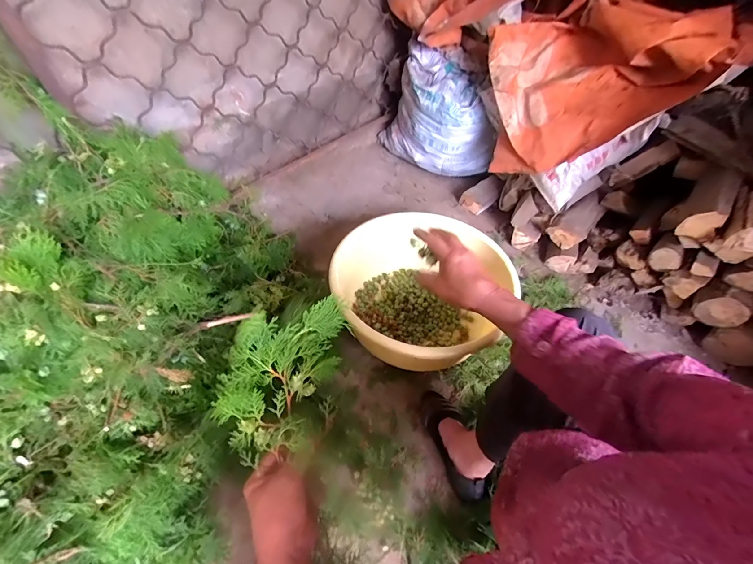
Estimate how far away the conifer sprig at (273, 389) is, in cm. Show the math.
Endpoints: (332, 295), (242, 464)
Real size ≈ 20.2 cm
Size in the image = √((332 - 242)² + (464 - 295)²) = 191 px
Focal length ≈ 360 px
Depth = focal length × real size / size in the image = 360 × 20.2 / 191 = 38.1 cm
